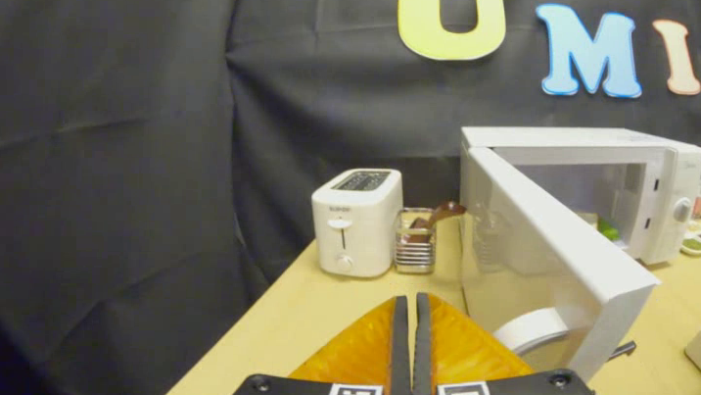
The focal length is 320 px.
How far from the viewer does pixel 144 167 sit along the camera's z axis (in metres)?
0.63

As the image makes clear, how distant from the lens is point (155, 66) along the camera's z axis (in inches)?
23.54

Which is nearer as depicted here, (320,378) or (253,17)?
(320,378)

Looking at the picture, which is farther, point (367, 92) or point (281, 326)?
point (367, 92)

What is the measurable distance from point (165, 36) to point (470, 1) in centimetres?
85.1

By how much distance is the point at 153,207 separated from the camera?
657 mm

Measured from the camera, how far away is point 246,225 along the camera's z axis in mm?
1045

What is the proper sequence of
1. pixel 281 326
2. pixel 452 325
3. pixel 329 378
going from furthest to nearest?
pixel 281 326 → pixel 452 325 → pixel 329 378

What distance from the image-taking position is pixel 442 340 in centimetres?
10.7

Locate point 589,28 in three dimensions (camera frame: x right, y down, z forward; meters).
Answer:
(0.701, -0.560, 0.598)

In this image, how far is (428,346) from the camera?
0.338 feet

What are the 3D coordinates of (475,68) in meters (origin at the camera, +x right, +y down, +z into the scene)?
(0.331, -0.395, 0.729)

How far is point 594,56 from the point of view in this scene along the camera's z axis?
24.50 inches

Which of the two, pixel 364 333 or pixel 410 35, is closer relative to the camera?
pixel 364 333

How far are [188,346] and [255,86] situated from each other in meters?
0.89

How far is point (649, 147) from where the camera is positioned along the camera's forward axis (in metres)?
0.33

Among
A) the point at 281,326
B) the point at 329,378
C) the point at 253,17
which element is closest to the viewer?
the point at 329,378

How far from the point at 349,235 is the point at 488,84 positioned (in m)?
0.59

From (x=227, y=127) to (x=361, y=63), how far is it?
0.45m

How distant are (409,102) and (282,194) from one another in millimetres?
508

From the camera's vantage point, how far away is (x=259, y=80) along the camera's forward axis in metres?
0.85

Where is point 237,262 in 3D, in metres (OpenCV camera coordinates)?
(-0.364, 0.239, 0.939)

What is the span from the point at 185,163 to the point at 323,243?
46.5cm
